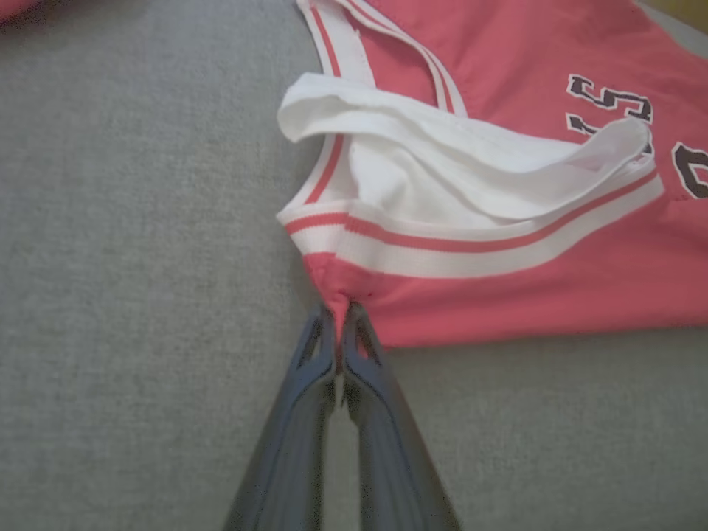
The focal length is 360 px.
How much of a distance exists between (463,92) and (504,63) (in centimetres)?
4.0

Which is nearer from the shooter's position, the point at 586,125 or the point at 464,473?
the point at 464,473

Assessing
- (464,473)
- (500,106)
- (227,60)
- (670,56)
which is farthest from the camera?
(670,56)

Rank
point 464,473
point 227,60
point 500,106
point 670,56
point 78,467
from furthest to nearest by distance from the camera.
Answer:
1. point 670,56
2. point 500,106
3. point 227,60
4. point 464,473
5. point 78,467

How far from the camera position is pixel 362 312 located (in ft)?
0.317

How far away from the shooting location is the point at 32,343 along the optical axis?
0.097m

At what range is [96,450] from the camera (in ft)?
0.313

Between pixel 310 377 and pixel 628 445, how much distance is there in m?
0.155

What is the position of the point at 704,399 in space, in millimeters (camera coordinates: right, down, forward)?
(168, 64, 169)

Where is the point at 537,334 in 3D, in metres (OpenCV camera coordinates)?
(0.070, 0.027, 0.140)

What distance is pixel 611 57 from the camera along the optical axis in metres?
0.249

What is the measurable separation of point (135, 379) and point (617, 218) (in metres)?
0.195

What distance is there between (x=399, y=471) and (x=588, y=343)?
13.4 centimetres

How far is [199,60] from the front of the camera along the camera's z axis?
0.495 feet

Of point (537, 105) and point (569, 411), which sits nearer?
point (569, 411)

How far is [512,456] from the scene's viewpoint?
13.3 cm

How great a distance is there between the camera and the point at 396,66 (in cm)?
17.9

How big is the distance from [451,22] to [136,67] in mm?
165

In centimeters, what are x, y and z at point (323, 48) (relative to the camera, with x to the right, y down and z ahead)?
(-1.4, -10.2, 17.2)

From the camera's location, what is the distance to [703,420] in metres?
0.167

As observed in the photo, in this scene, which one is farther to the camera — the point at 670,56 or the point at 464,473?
the point at 670,56

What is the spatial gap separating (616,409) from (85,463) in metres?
0.197

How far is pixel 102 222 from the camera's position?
114 mm
